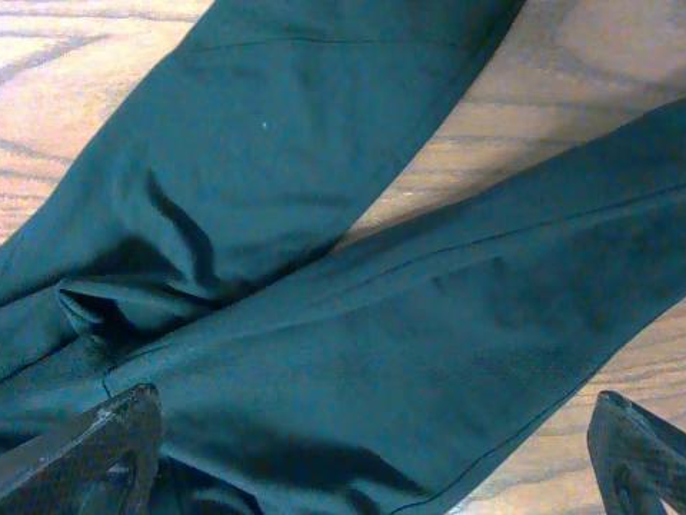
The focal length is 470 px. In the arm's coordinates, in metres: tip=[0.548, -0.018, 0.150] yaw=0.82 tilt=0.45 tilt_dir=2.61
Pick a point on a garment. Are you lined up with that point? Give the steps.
Garment: at (359, 369)
Where the gripper would land: (408, 324)
Error right in the picture ≈ -0.027 m
Error up in the picture ≈ -0.025 m
Picture right, in the arm's axes = (cos(yaw), sin(yaw)) = (cos(0.82), sin(0.82)) = (0.682, 0.731)
Picture up, in the arm's axes = (-sin(yaw), cos(yaw)) = (-0.731, 0.682)
Move = error right * picture right + error up * picture up = -0.027 * (0.682, 0.731) + (-0.025) * (-0.731, 0.682) = (0.000, -0.037) m
Target = tip + move = (0.548, -0.018) + (0.000, -0.037) = (0.548, -0.055) m
Length of the move = sqrt(0.000^2 + (-0.037)^2) = 0.037 m
Lined up (within 0.02 m)? 0.037 >= 0.02, so no
